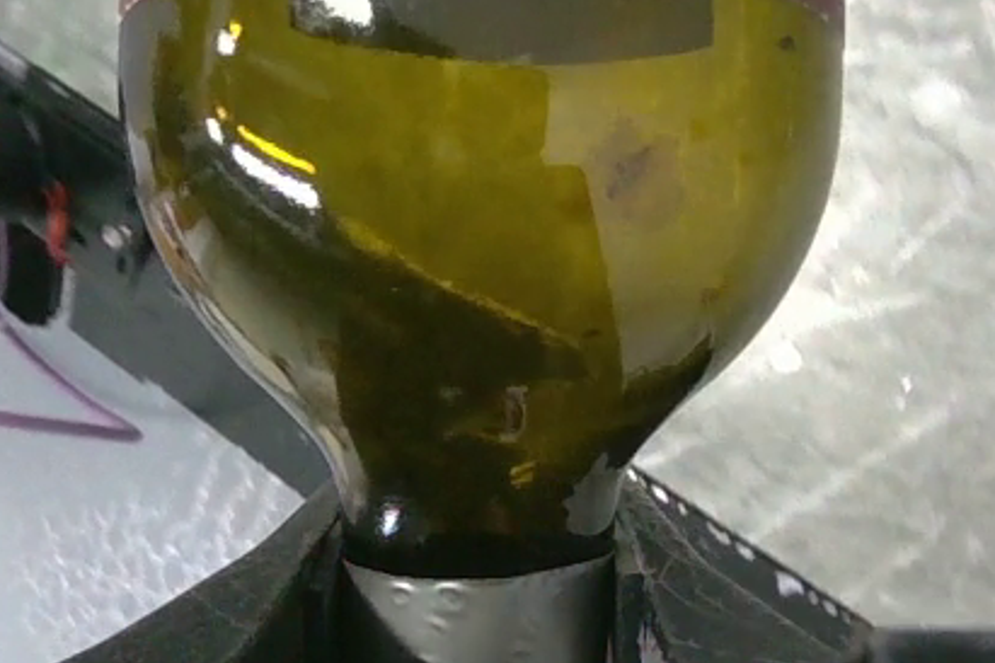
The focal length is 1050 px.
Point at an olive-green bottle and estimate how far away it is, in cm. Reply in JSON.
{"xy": [487, 141], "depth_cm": 8.6}
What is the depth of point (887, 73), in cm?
33.8
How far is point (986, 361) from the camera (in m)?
0.343
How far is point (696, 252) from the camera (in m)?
0.093
